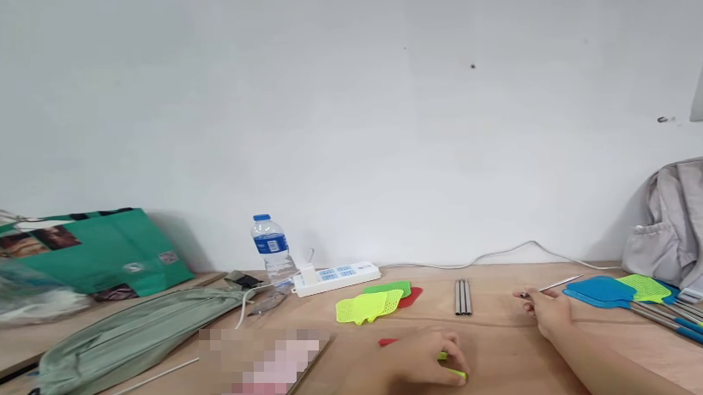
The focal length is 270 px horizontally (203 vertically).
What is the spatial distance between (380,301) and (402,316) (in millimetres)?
72

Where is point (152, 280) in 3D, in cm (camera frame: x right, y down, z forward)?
(-48.1, 28.8, 82.8)

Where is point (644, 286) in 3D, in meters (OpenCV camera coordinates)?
(0.556, 0.214, 0.363)

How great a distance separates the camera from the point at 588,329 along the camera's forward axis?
0.991 feet

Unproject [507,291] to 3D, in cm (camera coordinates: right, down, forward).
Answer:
(31.1, 24.9, 46.6)

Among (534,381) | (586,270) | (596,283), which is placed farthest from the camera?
(586,270)

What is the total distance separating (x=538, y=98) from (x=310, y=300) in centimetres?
74.8

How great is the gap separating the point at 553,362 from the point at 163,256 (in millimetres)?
941

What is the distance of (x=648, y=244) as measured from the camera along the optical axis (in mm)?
406

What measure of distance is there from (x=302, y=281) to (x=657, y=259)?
77.1 cm

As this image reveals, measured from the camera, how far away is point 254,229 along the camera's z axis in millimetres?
704

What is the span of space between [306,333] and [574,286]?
54.2 cm

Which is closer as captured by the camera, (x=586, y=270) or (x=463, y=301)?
(x=463, y=301)

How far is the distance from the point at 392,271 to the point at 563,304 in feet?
1.465

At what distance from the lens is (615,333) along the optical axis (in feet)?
0.905

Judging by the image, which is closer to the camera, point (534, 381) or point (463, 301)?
point (534, 381)

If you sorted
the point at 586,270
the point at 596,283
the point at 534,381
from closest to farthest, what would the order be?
1. the point at 534,381
2. the point at 596,283
3. the point at 586,270

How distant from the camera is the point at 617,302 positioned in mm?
345

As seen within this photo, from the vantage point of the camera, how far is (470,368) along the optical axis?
0.913 feet

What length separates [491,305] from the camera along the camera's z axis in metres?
0.425

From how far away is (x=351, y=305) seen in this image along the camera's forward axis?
0.530 meters

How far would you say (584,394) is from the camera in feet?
0.644
